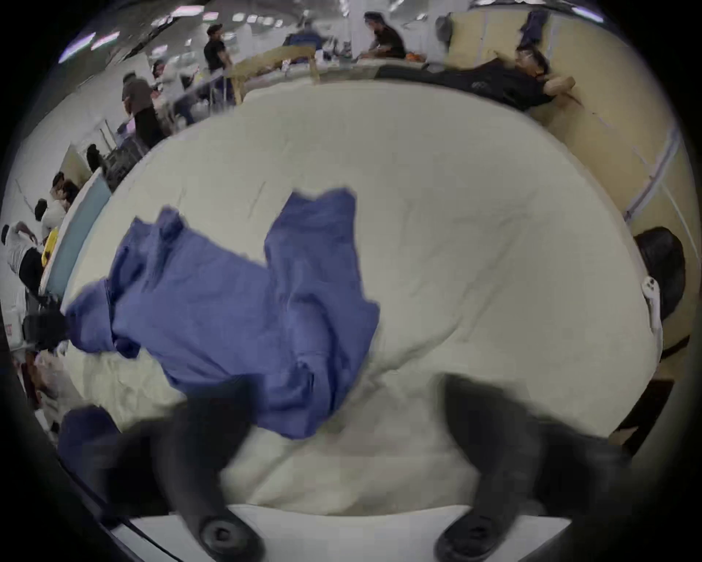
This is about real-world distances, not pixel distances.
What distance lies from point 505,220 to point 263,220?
30.4 cm

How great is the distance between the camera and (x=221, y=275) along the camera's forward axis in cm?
19.8

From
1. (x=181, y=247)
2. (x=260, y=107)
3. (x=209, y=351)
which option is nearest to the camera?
(x=209, y=351)

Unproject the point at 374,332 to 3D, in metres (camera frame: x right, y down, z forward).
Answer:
(0.019, 0.041, 0.165)

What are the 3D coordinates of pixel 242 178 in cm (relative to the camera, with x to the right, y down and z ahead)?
(-17.7, -16.8, 28.1)

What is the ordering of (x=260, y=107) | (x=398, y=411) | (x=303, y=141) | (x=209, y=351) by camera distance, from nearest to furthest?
(x=398, y=411) < (x=209, y=351) < (x=303, y=141) < (x=260, y=107)

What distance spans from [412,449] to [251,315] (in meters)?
0.18

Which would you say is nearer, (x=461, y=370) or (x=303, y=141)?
(x=461, y=370)

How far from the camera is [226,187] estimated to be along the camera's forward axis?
0.28 m

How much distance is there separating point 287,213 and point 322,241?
0.07 metres

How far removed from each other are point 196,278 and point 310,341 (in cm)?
16.6

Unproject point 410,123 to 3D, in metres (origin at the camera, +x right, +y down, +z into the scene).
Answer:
(0.123, -0.331, 0.341)

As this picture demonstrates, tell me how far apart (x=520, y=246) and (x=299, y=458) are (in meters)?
0.31

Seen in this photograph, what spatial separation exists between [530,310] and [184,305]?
1.225 ft

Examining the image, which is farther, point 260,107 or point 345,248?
point 260,107

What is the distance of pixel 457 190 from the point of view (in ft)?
0.77

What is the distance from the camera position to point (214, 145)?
1.263ft

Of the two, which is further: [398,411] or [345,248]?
[345,248]

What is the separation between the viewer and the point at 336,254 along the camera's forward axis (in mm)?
196

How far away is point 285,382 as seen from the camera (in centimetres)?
13.8

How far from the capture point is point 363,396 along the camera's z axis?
0.14 m

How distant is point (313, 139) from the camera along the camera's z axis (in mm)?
318

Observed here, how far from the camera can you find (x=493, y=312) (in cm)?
16.3
